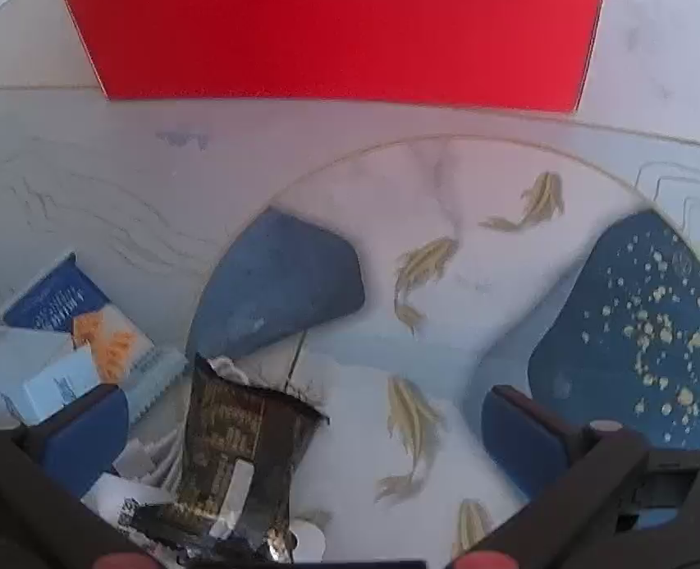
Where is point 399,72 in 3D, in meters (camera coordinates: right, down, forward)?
(0.027, -0.110, 0.305)

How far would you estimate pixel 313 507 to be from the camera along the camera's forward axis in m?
0.215

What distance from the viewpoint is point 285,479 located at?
19.2 cm

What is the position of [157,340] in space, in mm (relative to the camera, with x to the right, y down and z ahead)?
(-84, 25, 257)

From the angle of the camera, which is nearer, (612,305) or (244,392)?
(244,392)

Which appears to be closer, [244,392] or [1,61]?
[244,392]

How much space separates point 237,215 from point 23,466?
0.225 meters

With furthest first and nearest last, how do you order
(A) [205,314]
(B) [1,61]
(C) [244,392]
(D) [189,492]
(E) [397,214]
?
(B) [1,61], (E) [397,214], (A) [205,314], (C) [244,392], (D) [189,492]

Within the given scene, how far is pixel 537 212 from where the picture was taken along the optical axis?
0.281 metres

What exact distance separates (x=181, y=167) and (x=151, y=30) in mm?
77

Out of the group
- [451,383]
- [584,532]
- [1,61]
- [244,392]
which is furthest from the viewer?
[1,61]

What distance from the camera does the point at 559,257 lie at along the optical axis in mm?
267

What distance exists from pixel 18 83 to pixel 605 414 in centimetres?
41.4

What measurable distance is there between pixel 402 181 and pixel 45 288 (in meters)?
0.179

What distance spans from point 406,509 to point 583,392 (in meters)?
0.085

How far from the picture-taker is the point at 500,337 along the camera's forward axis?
0.248 m

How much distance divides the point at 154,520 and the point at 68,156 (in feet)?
0.763

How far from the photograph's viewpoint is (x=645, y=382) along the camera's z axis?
23.2 cm

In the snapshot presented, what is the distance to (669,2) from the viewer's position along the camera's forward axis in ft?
1.239

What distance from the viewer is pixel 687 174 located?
28.9cm

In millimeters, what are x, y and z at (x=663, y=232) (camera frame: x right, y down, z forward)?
(154, -23, 271)

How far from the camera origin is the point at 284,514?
18.8 centimetres

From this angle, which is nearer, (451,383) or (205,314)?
(451,383)
